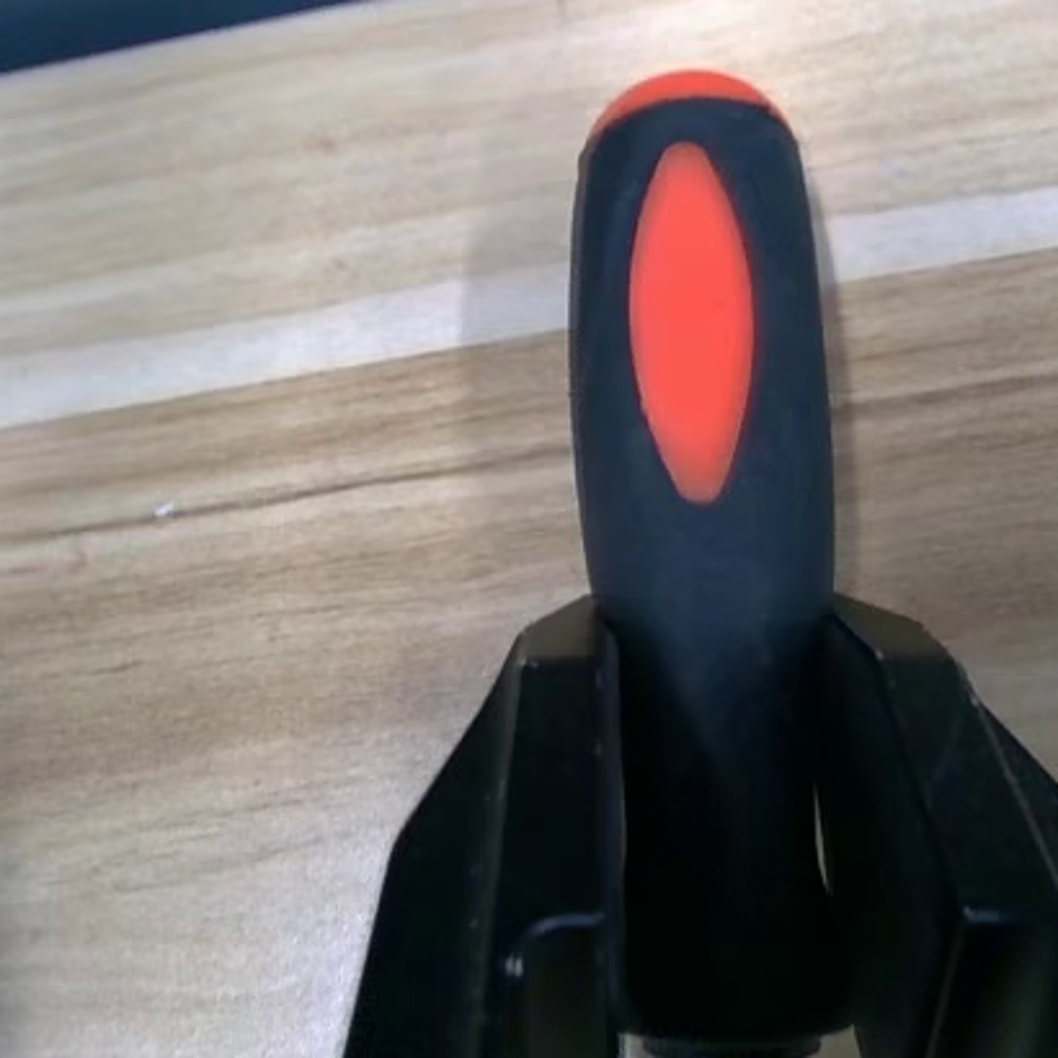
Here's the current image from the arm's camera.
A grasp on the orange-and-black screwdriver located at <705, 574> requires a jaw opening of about 2 centimeters.
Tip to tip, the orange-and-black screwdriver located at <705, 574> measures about 9 centimeters.
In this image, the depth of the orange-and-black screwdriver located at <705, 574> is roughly 9 centimeters.
